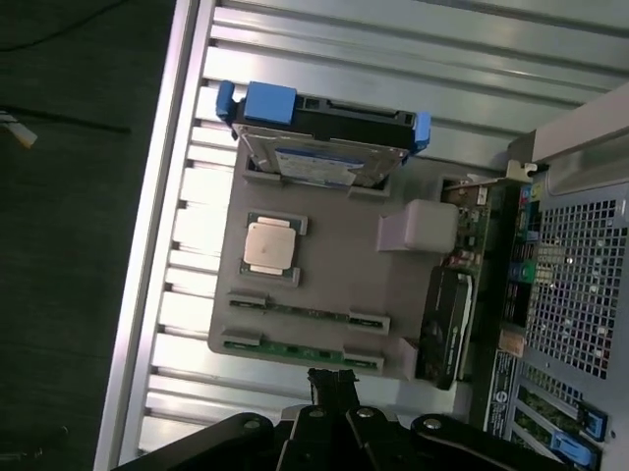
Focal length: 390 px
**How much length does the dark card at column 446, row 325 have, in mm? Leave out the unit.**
92

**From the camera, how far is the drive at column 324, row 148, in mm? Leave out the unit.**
231

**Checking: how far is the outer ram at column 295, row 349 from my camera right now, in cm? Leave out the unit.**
34.8

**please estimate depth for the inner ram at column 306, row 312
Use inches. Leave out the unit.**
13.9

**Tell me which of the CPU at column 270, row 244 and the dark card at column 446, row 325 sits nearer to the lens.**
dark card

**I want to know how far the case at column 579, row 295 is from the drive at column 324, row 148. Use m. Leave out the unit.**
0.200

